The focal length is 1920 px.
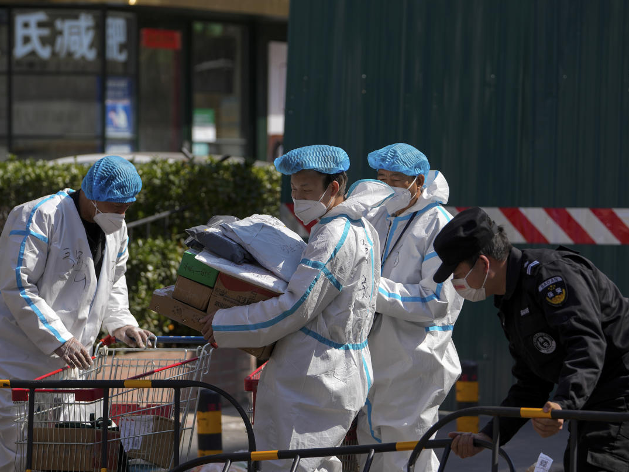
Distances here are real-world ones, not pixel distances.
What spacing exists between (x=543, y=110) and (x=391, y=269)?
15.9 feet

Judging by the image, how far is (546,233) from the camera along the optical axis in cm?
1450

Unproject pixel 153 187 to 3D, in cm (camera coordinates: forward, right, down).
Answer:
(1901, -160, -48)

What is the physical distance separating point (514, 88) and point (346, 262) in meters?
7.24

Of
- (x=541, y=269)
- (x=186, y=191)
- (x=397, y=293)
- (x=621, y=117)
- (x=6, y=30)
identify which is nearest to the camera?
(x=541, y=269)

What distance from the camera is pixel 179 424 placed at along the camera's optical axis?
314 inches

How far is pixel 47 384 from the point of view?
297 inches

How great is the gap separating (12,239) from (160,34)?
2781cm

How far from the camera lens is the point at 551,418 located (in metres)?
6.38

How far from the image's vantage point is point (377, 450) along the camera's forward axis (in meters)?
6.97

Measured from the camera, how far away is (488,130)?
48.9 feet

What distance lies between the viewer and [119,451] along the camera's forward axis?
7.86 meters

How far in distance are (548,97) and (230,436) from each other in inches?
137

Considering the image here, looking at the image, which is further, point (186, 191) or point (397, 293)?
point (186, 191)

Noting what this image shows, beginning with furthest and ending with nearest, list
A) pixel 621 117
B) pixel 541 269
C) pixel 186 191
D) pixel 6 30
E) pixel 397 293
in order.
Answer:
pixel 6 30 → pixel 186 191 → pixel 621 117 → pixel 397 293 → pixel 541 269

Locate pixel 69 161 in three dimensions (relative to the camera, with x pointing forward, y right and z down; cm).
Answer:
(2167, -276, -83)

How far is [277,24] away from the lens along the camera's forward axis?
39286 mm

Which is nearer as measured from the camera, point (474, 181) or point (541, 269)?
point (541, 269)

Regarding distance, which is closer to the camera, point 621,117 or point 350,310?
point 350,310

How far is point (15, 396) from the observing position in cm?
787

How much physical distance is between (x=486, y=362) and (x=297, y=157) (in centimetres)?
741

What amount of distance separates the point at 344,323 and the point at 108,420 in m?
1.03

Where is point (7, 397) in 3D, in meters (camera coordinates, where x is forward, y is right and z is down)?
(9.02, -1.44, 0.76)
